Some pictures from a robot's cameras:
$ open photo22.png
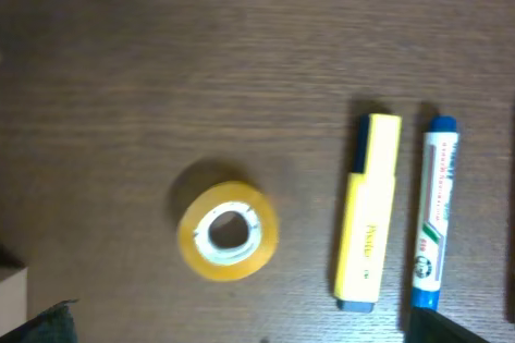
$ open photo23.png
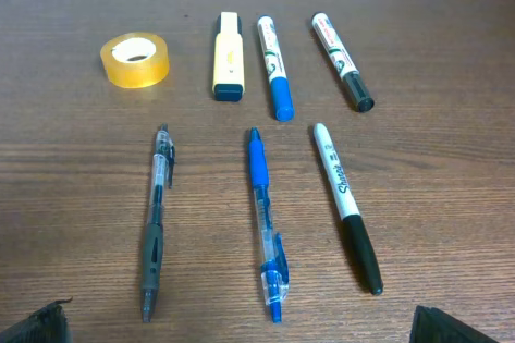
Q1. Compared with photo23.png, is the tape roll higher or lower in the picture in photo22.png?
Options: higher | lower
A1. lower

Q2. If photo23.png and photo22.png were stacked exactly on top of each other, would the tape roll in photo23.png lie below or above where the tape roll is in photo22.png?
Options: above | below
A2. above

